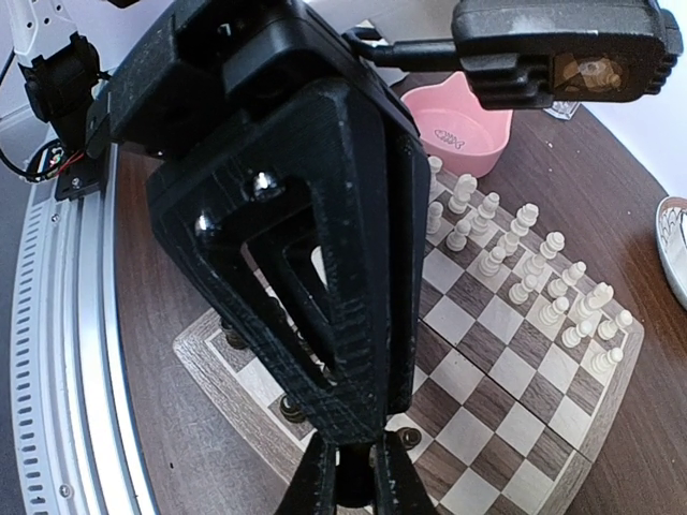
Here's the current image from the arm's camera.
how far is the surface at x=333, y=71 from the surface at x=176, y=342 in real life
(in cm)
22.8 cm.
Taking the surface at x=333, y=71 as the reference, how far behind it is the surface at x=176, y=342 in depth (cm)?
16.8 cm.
Tell me the distance from the viewpoint to the surface at x=482, y=47. (in cm)
6.7 cm.
Depth check: which is nearer the camera, the surface at x=291, y=500 or the surface at x=515, y=174?
The surface at x=291, y=500.
What's the z-distance of the surface at x=110, y=217 from the camera (cm)?
31.6 cm.
